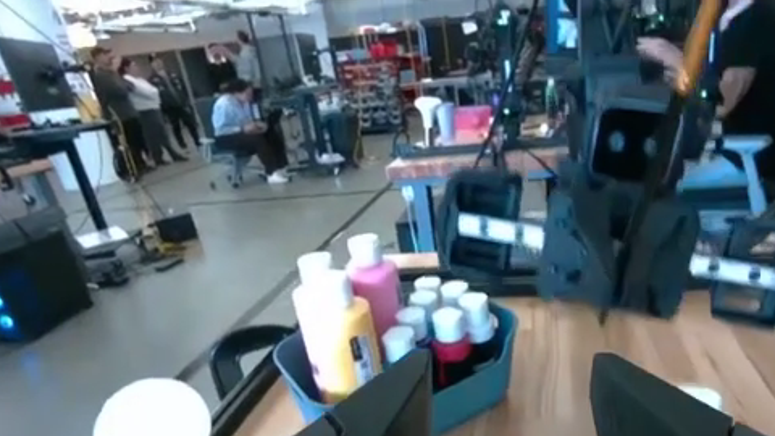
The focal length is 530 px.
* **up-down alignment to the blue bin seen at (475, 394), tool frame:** 19 centimeters down
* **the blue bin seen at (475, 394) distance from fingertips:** 36 centimeters
